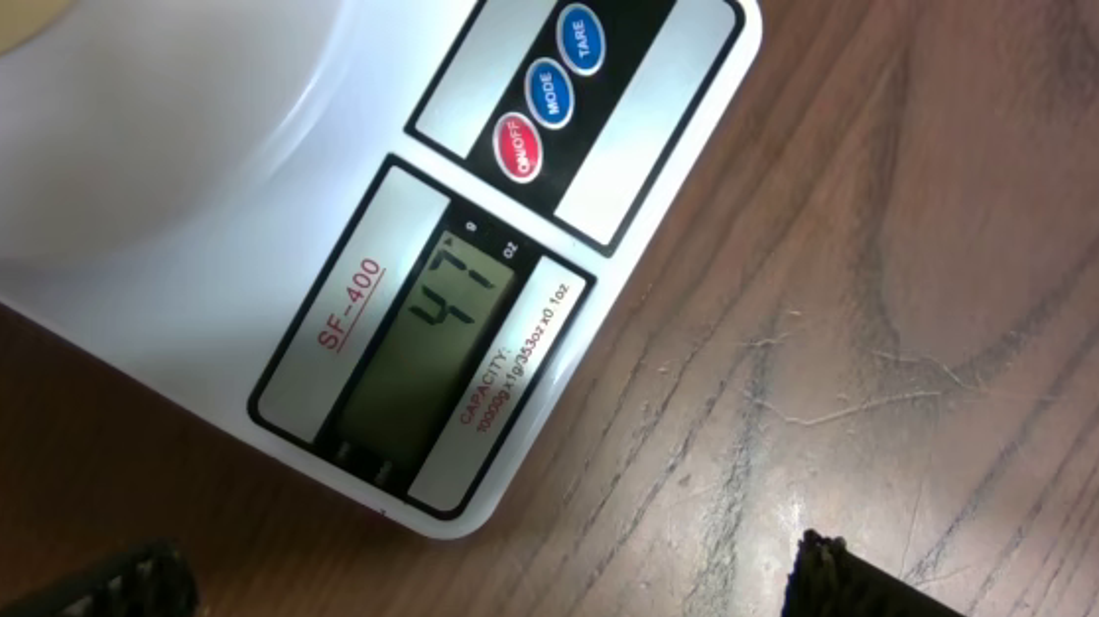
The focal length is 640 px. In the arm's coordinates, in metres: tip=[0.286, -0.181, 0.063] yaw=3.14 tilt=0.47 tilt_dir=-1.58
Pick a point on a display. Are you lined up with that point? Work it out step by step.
Display: pixel (396, 411)
Spot straight below the gripper: (490, 504)
Gap right in the image ≈ -0.021 m
Gap up in the image ≈ 0.022 m
Image right, in the arm's axes = (cos(yaw), sin(yaw)) = (cos(3.14), sin(3.14)) = (-1.000, 0.002)
Image up, in the arm's axes = (-sin(yaw), cos(yaw)) = (-0.002, -1.000)
Move = gap right × image right + gap up × image up = -0.021 × (-1.000, 0.002) + 0.022 × (-0.002, -1.000) = (0.021, -0.022) m
Target = tip + move = (0.286, -0.181) + (0.021, -0.022) = (0.307, -0.203) m
Distance to move = √(0.021² + (-0.022)²) = 0.030 m
Lined up (within 0.02 m)? 0.030 ≥ 0.02, so no
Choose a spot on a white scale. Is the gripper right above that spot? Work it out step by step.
White scale: pixel (361, 308)
Spot straight below the gripper: (490, 504)
Gap right in the image ≈ -0.029 m
Gap up in the image ≈ 0.045 m
Image right, in the arm's axes = (cos(yaw), sin(yaw)) = (cos(3.14), sin(3.14)) = (-1.000, 0.002)
Image up, in the arm's axes = (-sin(yaw), cos(yaw)) = (-0.002, -1.000)
Move = gap right × image right + gap up × image up = -0.029 × (-1.000, 0.002) + 0.045 × (-0.002, -1.000) = (0.029, -0.045) m
Target = tip + move = (0.286, -0.181) + (0.029, -0.045) = (0.315, -0.226) m
Distance to move = √(0.029² + (-0.045)²) = 0.054 m
Lined up (within 0.02 m)? 0.054 ≥ 0.02, so no
